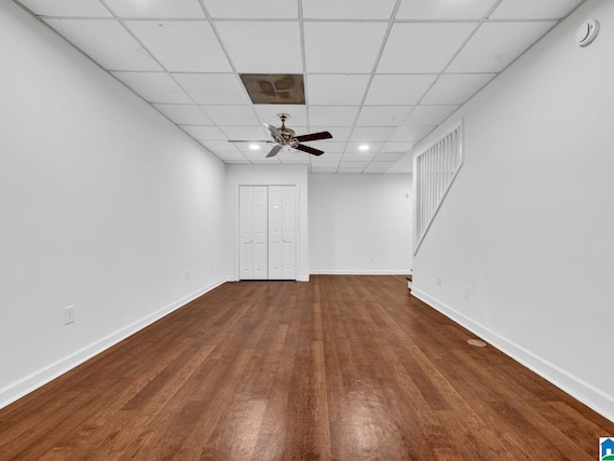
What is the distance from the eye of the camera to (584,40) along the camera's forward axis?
1.84 meters

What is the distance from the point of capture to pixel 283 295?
510 centimetres

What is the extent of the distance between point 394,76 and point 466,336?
269 cm

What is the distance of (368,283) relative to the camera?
632 cm

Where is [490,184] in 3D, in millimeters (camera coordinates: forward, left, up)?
(2903, -1820, 460)

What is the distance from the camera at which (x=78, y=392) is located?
2016 mm

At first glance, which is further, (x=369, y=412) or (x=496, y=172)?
(x=496, y=172)

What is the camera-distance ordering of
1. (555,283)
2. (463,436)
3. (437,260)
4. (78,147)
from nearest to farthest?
1. (463,436)
2. (555,283)
3. (78,147)
4. (437,260)

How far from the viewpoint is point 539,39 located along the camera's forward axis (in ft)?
7.39

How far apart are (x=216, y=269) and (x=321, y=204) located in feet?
10.1

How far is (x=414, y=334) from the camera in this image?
3.11 metres

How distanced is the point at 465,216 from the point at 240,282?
4.64 m

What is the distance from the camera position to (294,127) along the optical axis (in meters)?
4.21

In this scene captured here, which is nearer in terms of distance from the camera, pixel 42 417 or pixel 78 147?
pixel 42 417

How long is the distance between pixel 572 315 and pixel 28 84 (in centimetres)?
397

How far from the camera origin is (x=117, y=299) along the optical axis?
2.97 m

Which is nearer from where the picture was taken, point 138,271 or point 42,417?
point 42,417

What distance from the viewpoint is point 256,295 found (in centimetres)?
510

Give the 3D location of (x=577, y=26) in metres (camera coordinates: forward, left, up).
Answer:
(1.92, -1.79, 1.35)

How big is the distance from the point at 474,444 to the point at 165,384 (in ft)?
6.30

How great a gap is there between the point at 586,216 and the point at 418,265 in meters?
3.13

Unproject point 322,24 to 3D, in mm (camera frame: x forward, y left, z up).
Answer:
(2140, -113, 1479)

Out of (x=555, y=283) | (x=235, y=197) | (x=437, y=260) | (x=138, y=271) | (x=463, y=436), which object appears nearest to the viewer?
(x=463, y=436)
